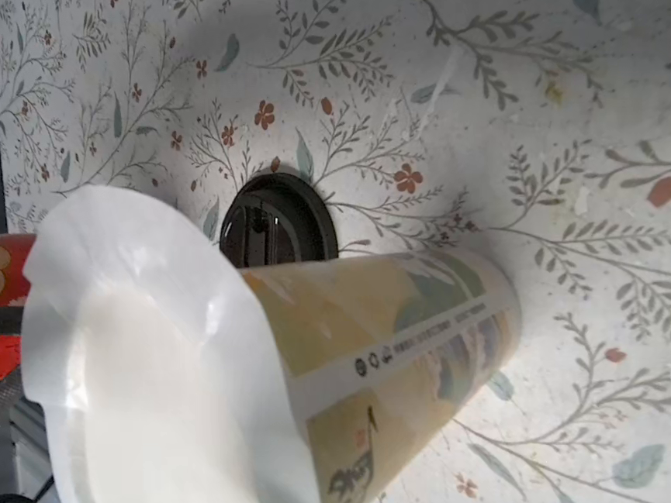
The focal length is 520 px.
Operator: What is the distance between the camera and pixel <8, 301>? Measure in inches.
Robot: 10.0 inches
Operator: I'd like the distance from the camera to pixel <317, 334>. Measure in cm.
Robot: 12.7 centimeters
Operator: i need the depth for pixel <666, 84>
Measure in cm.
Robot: 19.9 centimeters
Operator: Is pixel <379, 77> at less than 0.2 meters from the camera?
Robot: no
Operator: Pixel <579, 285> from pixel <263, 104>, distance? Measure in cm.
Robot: 19.5 centimeters
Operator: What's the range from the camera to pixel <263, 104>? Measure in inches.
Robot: 12.5 inches
